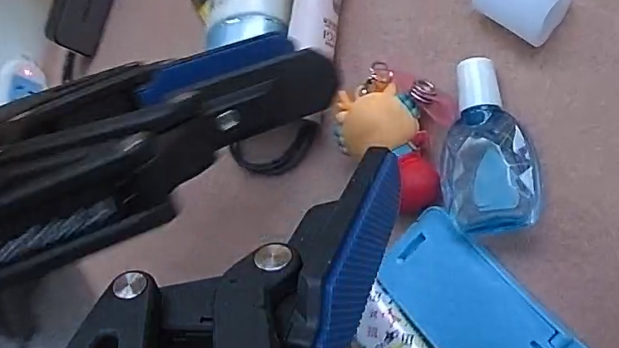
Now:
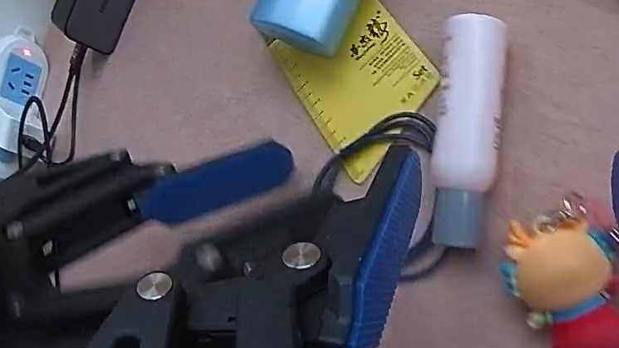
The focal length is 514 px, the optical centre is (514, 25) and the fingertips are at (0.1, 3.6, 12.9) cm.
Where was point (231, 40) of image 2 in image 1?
[178, 18]
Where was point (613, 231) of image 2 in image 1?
[416, 92]
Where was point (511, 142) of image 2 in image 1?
[349, 40]
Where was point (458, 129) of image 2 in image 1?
[299, 29]
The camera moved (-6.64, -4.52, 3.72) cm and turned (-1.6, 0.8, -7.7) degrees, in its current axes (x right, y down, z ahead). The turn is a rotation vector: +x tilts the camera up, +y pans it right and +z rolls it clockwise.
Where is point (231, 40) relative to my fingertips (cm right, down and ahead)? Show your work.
Match in image 1: (178, 18)
Lens distortion: too large to triangulate
Depth by eye ≈ 21.4 cm
Right of the camera ≈ -13.2 cm
Down from the camera ≈ 0.7 cm
From the fingertips = (right, down, depth) − fingertips = (-13.2, 0.7, 21.4) − (0.1, 3.6, 12.9) = (-13.3, -2.9, 8.5) cm
Is that point where the fingertips would close? no
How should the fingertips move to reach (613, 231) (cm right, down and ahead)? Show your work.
Match in image 1: (416, 92)
Lens distortion: significant, but it mostly cancels in the depth
Corrected for the turn = (416, 92) rotated by (1.6, -0.8, 7.7) degrees = (402, 63)
Shift in x = 402 − 613 = -211 px
Pixels from centre = 402 − 514 = -112 px
Depth = (focal length × move right − pixels from centre × move ahead) / shift = (514 × (-6.64) − (-112) × 3.72) / (-211) = (-3412.96 − (-416.64)) / (-211) = -2996.32 / (-211) = 14.2 cm
Right of the camera ≈ 3.0 cm
Down from the camera ≈ 6.1 cm
From the fingertips = (right, down, depth) − fingertips = (3.0, 6.1, 14.2) − (0.1, 3.6, 12.9) = (2.9, 2.5, 1.3) cm
Is that point where the fingertips would close? no
